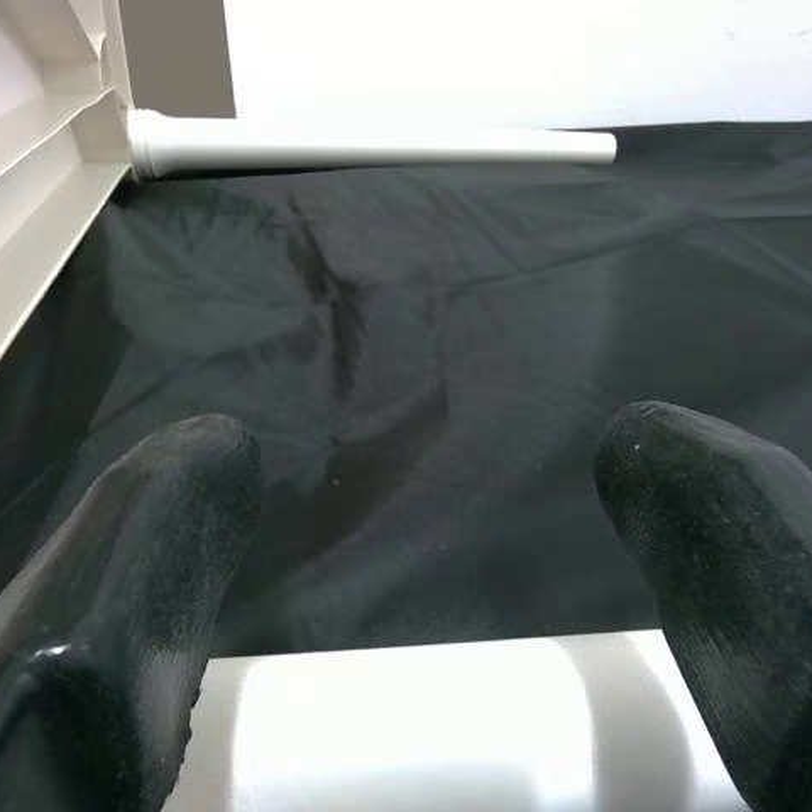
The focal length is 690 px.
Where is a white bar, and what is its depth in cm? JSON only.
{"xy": [168, 144], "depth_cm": 47.6}
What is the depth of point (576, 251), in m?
0.375
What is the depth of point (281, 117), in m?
0.572
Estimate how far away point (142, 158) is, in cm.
46.6
